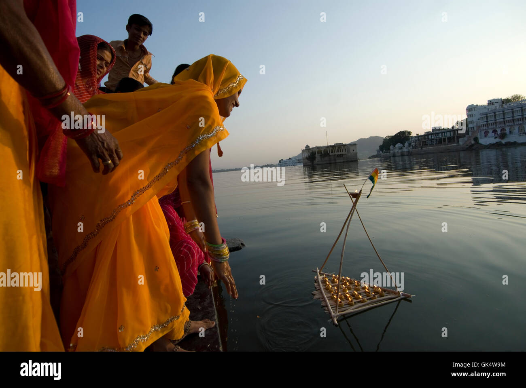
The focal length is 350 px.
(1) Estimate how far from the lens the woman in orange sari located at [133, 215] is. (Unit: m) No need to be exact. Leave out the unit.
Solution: 1.3
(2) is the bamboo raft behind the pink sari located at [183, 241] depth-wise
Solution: yes
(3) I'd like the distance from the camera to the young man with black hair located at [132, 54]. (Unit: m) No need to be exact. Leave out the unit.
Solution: 3.0
